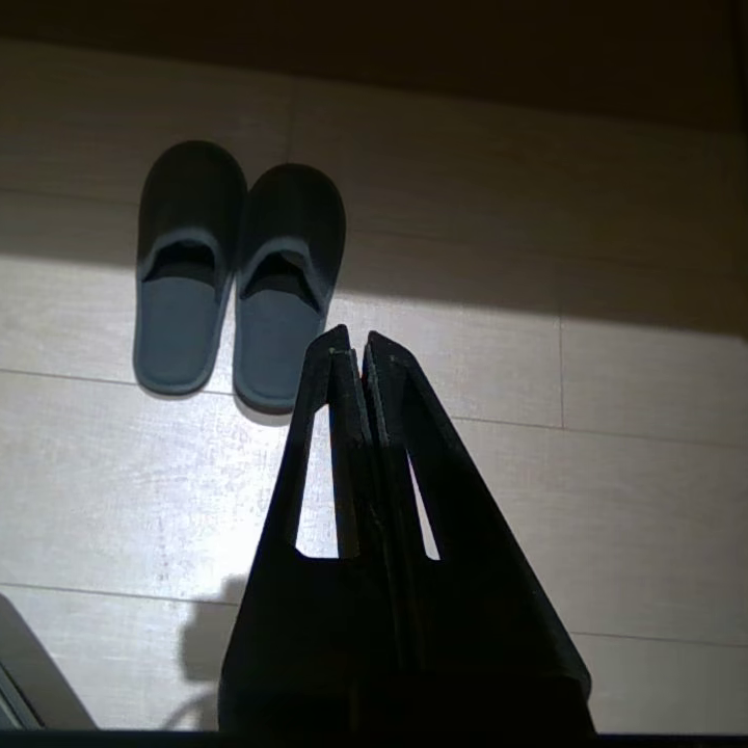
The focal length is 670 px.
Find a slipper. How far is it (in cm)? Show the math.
Location: (194, 180)
Edges: (163, 393), (201, 142)
Span in the image = sqrt((201 - 163)^2 + (393 - 142)^2) = 254 px
Actual span: about 26.7 cm
Depth = focal length * actual span / span in the image = 670 * 26.7 / 254 = 70.4 cm
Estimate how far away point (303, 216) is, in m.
0.657
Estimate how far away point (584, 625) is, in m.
0.628
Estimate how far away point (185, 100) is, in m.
0.749
